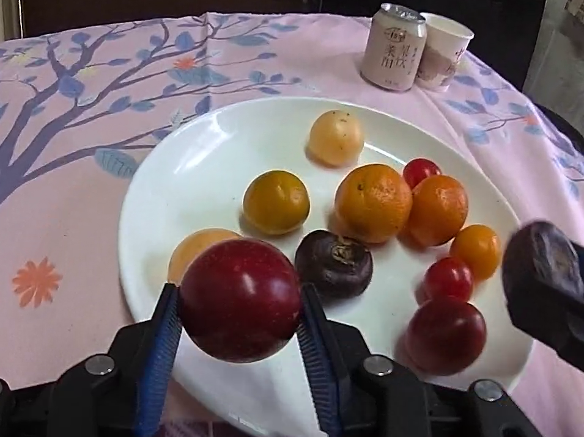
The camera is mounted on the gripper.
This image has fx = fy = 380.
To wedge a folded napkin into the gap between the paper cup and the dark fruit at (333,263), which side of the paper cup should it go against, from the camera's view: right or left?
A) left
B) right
A) left
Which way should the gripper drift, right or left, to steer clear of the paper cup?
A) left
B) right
A) left
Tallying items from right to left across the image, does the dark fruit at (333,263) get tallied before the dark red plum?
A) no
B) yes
B) yes
